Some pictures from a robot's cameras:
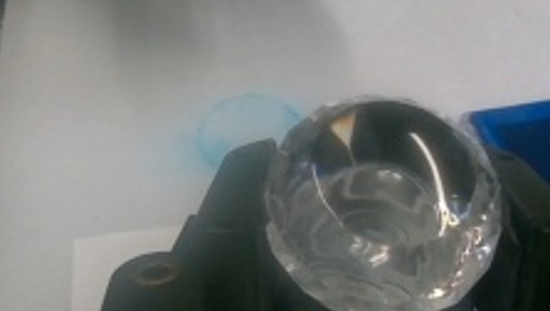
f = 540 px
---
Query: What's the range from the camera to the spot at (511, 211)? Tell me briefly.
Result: Looks like 7.5 cm.
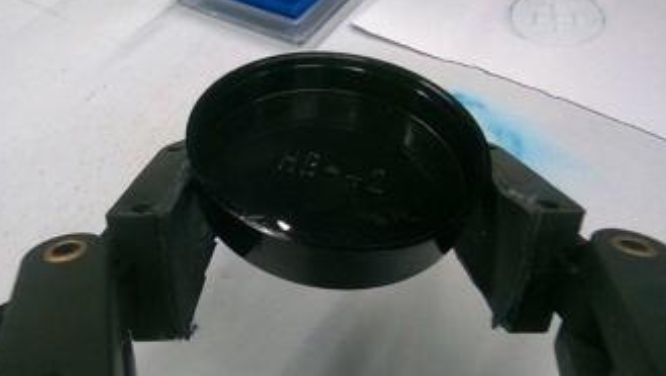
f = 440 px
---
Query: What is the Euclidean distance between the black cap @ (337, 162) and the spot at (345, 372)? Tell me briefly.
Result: About 6.6 cm.
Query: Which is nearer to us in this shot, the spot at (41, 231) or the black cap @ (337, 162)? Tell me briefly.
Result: That would be the black cap @ (337, 162).
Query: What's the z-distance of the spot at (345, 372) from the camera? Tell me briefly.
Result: Estimated at 12.3 cm.
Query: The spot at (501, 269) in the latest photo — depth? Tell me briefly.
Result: It's roughly 7.8 cm from the lens.
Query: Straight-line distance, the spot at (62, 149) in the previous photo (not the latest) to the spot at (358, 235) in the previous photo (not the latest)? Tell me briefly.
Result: Just about 18.2 cm.
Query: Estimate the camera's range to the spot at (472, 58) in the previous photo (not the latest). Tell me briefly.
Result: About 26.3 cm.
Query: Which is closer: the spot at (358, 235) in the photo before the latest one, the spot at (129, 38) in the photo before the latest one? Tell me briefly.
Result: The spot at (358, 235) in the photo before the latest one, I think.
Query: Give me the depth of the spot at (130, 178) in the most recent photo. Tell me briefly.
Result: I'd estimate 17.0 cm.
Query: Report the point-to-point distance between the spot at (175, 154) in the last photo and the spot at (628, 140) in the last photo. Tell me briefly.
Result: Roughly 15.4 cm in a straight line.
